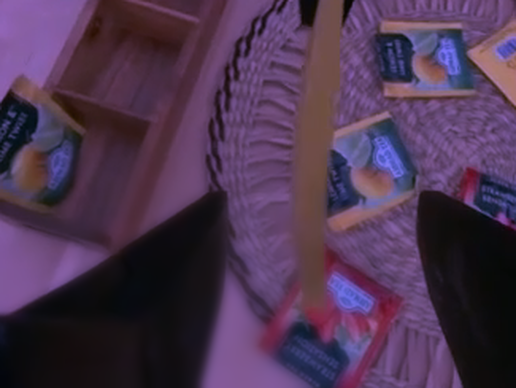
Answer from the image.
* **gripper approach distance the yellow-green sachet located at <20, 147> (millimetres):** 180
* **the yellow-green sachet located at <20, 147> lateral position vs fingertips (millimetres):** 163 left
